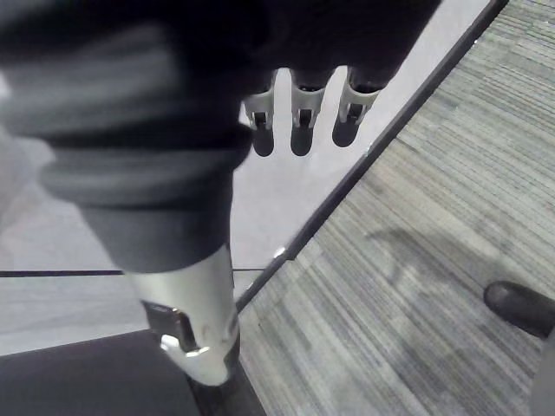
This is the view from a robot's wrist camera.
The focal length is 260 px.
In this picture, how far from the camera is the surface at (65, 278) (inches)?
15.4 in
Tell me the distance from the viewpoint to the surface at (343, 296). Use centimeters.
67.4 cm
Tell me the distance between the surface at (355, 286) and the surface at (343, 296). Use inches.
1.6 in
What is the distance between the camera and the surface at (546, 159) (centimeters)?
48.8 cm
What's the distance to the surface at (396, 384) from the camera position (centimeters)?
56.4 cm
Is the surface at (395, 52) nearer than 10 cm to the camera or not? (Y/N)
Y
